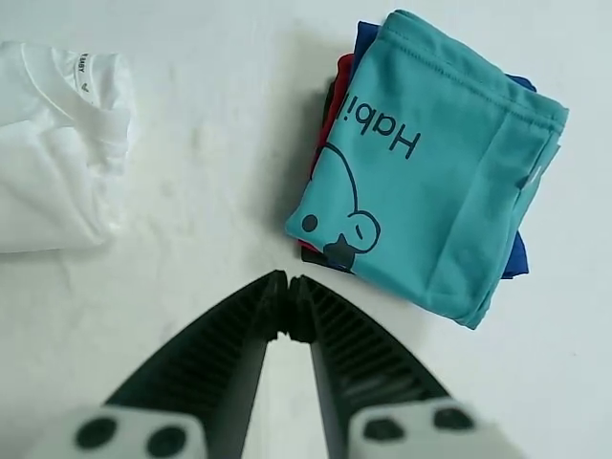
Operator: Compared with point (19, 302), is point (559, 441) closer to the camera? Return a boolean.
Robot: False
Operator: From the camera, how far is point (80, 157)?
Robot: It's 0.299m away.
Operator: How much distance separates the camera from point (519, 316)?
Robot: The camera is 0.366m from point (519, 316).
